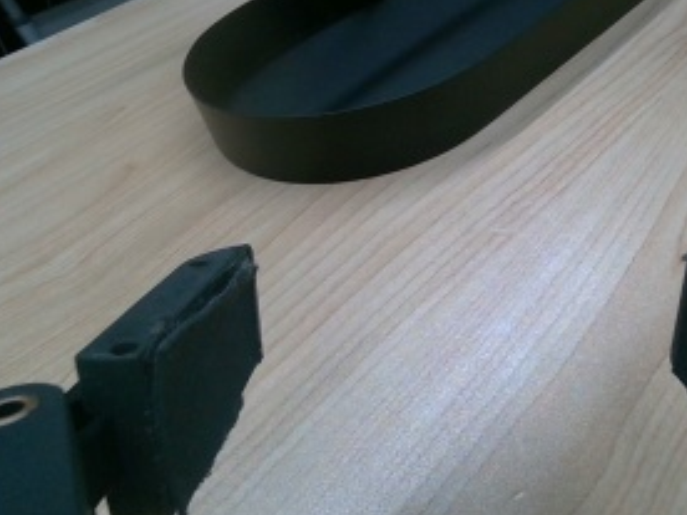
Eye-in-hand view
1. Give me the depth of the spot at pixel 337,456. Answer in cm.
Roughly 13.6 cm.
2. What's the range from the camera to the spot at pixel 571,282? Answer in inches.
Roughly 6.0 in.
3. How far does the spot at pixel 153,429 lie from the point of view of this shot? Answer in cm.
Roughly 6.9 cm.
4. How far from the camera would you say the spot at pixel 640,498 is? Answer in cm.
Roughly 10.9 cm.
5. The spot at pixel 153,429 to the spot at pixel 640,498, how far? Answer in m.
Roughly 0.100 m.
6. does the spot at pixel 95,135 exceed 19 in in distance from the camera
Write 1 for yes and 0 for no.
0
